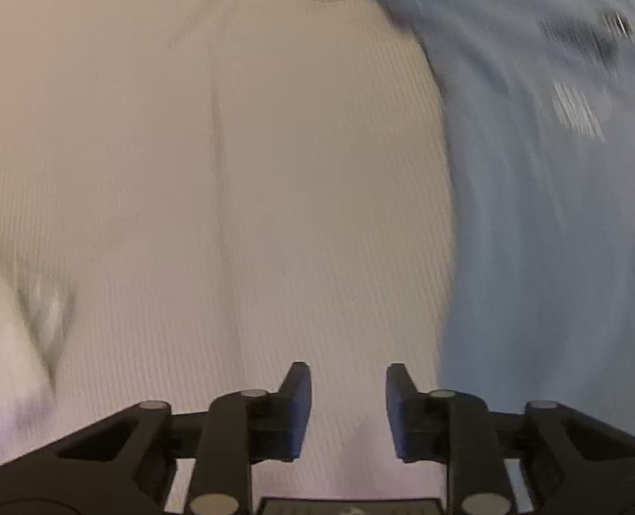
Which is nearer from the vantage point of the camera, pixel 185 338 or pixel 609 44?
pixel 185 338

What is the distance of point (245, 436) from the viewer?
79 mm

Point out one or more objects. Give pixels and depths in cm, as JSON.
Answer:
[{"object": "light blue T-shirt", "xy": [597, 212], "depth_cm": 22.4}, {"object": "white bedspread", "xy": [173, 175], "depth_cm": 23.2}]

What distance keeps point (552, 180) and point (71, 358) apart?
272mm

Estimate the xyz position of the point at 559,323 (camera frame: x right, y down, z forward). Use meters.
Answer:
(0.120, 0.033, 0.205)

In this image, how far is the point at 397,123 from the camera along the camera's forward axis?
23.9 cm

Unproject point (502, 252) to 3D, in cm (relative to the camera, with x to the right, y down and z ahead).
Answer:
(9.1, -0.3, 21.4)

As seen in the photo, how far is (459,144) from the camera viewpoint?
0.752 ft

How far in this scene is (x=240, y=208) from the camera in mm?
226

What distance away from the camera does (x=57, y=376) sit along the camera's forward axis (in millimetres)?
203

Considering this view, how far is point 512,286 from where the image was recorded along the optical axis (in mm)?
210

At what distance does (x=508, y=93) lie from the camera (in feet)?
0.799

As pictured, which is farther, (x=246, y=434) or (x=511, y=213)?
(x=511, y=213)

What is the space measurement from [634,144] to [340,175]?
0.197 m

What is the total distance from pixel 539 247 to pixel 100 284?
0.224 m

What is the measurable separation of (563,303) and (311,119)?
0.536ft

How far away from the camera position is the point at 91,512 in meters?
0.053

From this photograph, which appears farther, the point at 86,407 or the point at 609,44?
the point at 609,44
